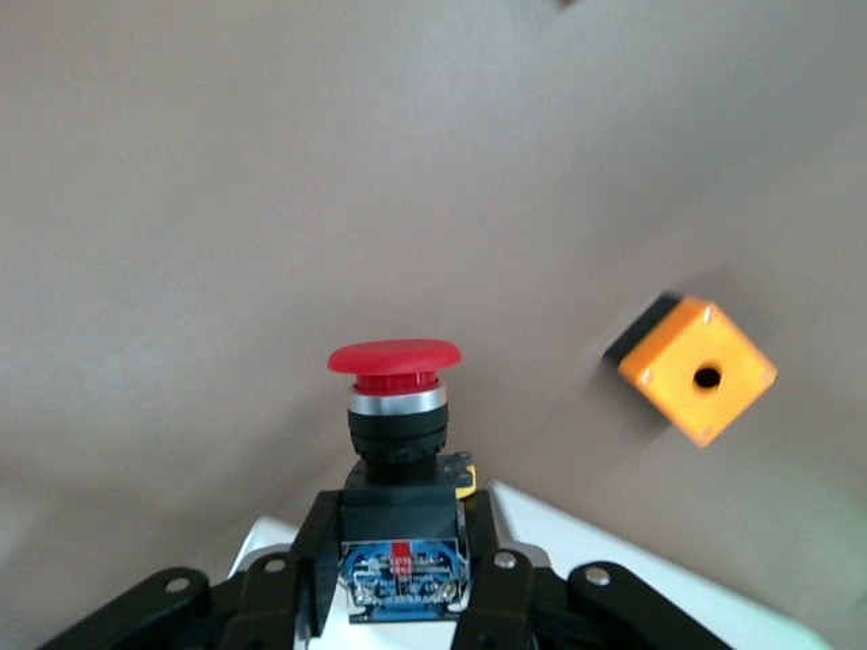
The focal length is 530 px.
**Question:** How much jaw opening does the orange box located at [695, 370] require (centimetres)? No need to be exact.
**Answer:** The real-world width of the orange box located at [695, 370] is close to 10 centimetres.

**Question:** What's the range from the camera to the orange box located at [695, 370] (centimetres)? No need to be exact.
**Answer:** In this image, the depth of the orange box located at [695, 370] is roughly 36 centimetres.

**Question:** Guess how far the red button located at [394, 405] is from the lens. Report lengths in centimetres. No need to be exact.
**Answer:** The distance from the camera to the red button located at [394, 405] is 15 centimetres.

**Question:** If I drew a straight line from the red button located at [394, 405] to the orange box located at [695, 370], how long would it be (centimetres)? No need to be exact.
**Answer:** From the red button located at [394, 405] to the orange box located at [695, 370] it is 29 centimetres.

